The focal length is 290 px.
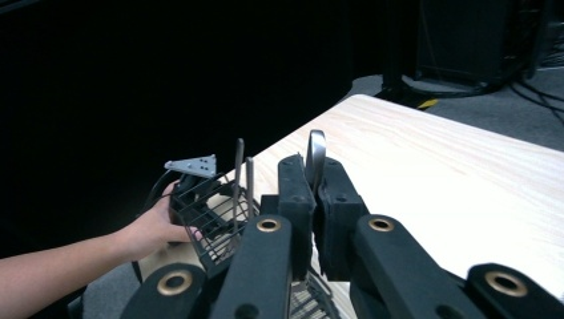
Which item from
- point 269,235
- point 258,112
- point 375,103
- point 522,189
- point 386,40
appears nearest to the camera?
point 269,235

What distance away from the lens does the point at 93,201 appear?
3.347 ft

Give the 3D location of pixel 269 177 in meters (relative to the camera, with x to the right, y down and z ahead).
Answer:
(-0.024, 0.036, 0.565)

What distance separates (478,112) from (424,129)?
3.965 ft

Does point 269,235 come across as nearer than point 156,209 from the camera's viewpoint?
Yes

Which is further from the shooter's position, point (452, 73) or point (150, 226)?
point (452, 73)

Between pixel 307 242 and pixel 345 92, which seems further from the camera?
pixel 345 92

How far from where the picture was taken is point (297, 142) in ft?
2.073

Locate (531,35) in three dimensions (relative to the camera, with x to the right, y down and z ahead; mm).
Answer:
(1289, -640, 1483)

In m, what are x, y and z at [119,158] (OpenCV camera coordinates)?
(-0.573, -0.001, 1.016)

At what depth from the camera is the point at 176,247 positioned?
0.491 metres

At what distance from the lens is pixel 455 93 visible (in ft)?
5.259

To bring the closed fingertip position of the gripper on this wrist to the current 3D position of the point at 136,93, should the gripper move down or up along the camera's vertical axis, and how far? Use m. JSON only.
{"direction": "up", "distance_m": 0.228}

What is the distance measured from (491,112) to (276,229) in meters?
1.760

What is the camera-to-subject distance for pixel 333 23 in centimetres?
141.5

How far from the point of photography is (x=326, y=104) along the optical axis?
62.61 inches

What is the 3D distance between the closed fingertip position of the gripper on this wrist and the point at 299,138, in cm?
52.9

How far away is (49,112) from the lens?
850 mm

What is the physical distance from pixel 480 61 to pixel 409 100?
1.259ft

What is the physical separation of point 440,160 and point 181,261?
0.455 metres

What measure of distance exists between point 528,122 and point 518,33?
1.720 ft

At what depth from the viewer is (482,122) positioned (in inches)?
55.75

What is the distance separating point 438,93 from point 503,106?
12.46 inches

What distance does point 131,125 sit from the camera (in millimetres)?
999

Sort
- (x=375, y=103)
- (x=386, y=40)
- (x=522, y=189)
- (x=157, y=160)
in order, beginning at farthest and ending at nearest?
(x=386, y=40)
(x=157, y=160)
(x=375, y=103)
(x=522, y=189)

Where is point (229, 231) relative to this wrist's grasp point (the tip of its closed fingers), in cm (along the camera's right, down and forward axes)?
(-8.7, 10.4, 32.5)

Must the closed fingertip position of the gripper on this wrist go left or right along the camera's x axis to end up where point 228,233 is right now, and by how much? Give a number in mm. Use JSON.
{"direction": "left", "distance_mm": 89}
